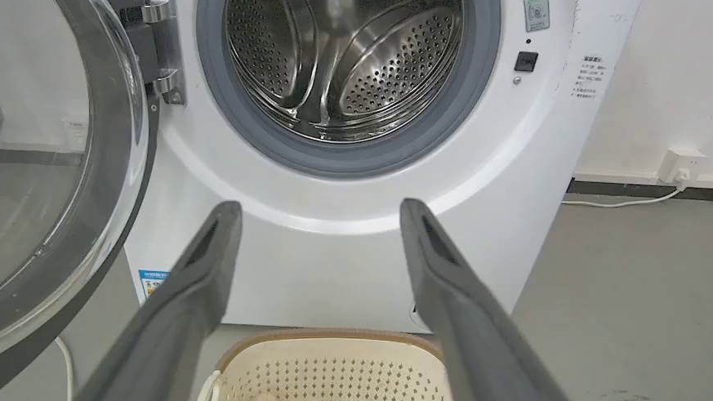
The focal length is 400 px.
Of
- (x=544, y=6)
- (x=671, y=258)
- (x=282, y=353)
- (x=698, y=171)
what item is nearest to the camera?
(x=544, y=6)

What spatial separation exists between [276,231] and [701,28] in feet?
3.673

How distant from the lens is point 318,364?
0.538 meters

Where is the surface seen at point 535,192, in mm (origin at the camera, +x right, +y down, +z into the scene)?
(232, -10, 535)

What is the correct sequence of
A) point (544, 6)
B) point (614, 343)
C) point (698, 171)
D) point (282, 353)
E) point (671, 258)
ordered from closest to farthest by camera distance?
point (544, 6), point (282, 353), point (614, 343), point (671, 258), point (698, 171)

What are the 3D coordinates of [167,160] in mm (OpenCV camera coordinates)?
(-239, -50, 486)

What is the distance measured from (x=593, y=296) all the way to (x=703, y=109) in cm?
65.5

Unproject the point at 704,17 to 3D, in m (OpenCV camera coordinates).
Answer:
(0.821, -0.432, 0.941)

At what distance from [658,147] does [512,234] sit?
2.815 ft

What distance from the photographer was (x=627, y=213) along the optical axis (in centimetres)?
113.1

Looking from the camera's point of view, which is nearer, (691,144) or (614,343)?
(614,343)

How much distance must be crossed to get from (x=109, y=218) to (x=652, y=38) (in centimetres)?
119.3

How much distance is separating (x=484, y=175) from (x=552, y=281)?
19.06 inches

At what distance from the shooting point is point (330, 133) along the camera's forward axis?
54.7 cm

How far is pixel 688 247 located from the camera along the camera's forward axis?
39.95 inches

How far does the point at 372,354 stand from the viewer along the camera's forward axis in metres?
0.537

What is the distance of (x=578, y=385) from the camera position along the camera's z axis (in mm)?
675

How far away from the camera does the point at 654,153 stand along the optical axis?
1143 millimetres

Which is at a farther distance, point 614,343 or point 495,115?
point 614,343

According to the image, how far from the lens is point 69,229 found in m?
0.329

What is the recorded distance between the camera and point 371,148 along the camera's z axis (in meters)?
0.531

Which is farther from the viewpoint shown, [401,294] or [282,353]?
[401,294]

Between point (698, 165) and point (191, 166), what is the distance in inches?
52.10
